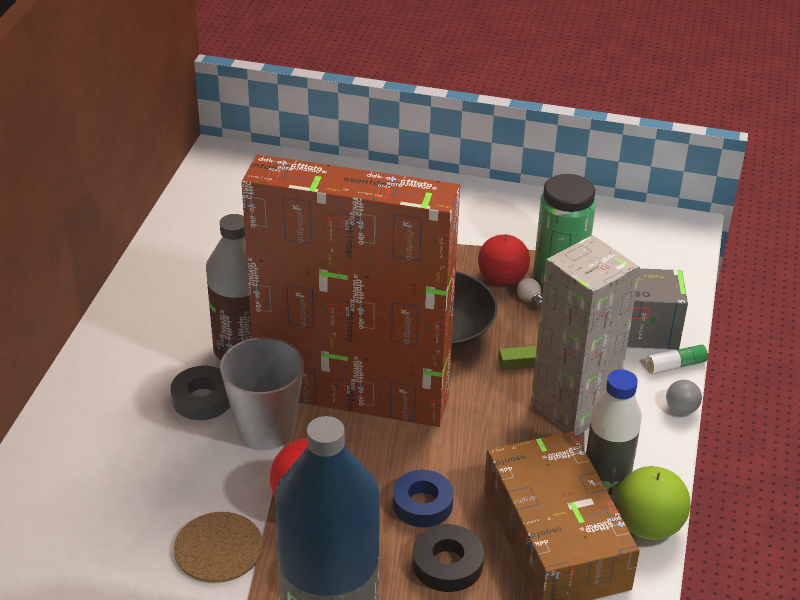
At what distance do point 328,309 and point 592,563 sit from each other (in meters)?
0.385

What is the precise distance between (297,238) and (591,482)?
39.0 centimetres

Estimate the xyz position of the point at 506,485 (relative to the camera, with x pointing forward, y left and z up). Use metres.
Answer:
(1.422, -0.108, -0.188)

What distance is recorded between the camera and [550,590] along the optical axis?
53.50 inches

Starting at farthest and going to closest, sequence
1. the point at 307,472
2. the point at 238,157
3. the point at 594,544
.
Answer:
the point at 238,157, the point at 594,544, the point at 307,472

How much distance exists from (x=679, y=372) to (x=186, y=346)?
22.92 inches

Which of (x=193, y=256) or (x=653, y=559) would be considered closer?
(x=653, y=559)

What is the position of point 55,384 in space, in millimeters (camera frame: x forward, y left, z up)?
(1614, 396, -97)

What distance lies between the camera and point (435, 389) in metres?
1.534

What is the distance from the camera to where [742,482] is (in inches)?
106.72

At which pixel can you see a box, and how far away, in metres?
(355, 282), 1.463 metres

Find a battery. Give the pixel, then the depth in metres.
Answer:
[677,358], 1.640 metres

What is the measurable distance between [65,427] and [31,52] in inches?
16.21

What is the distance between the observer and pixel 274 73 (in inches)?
75.62

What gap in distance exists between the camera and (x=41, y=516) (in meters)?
1.462

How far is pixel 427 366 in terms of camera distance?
1.515 metres

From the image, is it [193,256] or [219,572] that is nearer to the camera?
[219,572]

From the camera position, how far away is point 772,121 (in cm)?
370.0

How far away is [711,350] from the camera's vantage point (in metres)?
3.002
